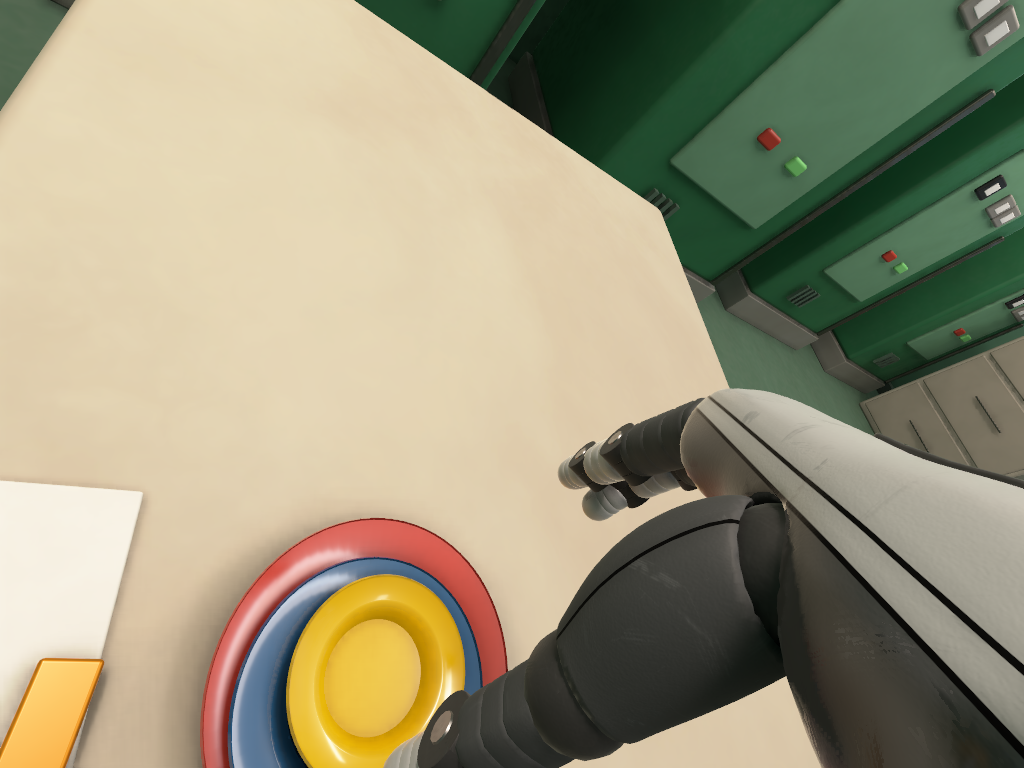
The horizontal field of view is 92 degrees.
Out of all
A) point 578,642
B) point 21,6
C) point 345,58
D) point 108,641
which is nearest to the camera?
point 578,642

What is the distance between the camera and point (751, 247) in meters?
2.551

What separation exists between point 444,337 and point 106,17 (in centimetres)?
35.8

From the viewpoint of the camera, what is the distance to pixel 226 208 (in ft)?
1.213

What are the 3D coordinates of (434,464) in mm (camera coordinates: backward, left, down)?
(-377, 59, 62)

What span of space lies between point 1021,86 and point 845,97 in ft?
4.178

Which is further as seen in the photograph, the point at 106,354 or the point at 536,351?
the point at 536,351

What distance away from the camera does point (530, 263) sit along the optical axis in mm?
598

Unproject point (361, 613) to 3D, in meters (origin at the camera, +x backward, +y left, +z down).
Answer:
(-0.274, 0.084, 0.128)

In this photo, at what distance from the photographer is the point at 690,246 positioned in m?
2.491

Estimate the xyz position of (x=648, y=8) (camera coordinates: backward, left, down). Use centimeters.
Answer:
(-198.9, -55.1, -151.6)

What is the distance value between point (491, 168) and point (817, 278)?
3195 millimetres

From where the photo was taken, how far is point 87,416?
25.8 cm

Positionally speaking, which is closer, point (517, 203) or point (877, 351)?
point (517, 203)

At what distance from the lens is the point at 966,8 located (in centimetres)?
161.2

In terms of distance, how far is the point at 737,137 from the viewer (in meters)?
1.951

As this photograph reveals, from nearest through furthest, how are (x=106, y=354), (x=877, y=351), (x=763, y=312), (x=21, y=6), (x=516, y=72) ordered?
(x=106, y=354) → (x=21, y=6) → (x=516, y=72) → (x=763, y=312) → (x=877, y=351)

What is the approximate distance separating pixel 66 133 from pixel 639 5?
236.6 cm

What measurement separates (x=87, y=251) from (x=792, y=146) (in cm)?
239.4

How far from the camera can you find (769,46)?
5.534ft

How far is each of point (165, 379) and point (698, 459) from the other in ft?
0.999

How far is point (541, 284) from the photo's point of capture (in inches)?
23.27

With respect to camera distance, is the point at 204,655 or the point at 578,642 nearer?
the point at 578,642
